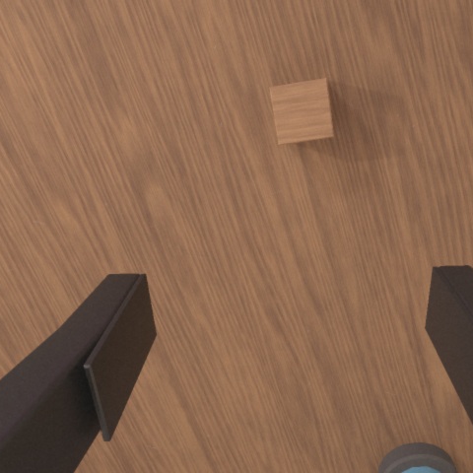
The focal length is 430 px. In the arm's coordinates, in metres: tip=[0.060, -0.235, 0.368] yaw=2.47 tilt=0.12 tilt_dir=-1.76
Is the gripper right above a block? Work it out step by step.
Block: pixel (302, 111)
Going straight down, the gripper lands at: (303, 160)
Gap right in the picture ≈ 0.000 m
Gap up in the picture ≈ 0.045 m
Picture right, in the arm's axes = (cos(yaw), sin(yaw)) = (cos(2.47), sin(2.47)) = (-0.783, 0.622)
Picture up, in the arm's axes = (-sin(yaw), cos(yaw)) = (-0.622, -0.783)
Move = gap right × picture right + gap up × picture up = 0.000 × (-0.783, 0.622) + 0.045 × (-0.622, -0.783) = (-0.028, -0.035) m
Target = tip + move = (0.060, -0.235) + (-0.028, -0.035) = (0.032, -0.270) m
Length of the move = √((-0.028)² + (-0.035)²) = 0.045 m
Lined up (within 0.02 m)? 0.045 ≥ 0.02, so no
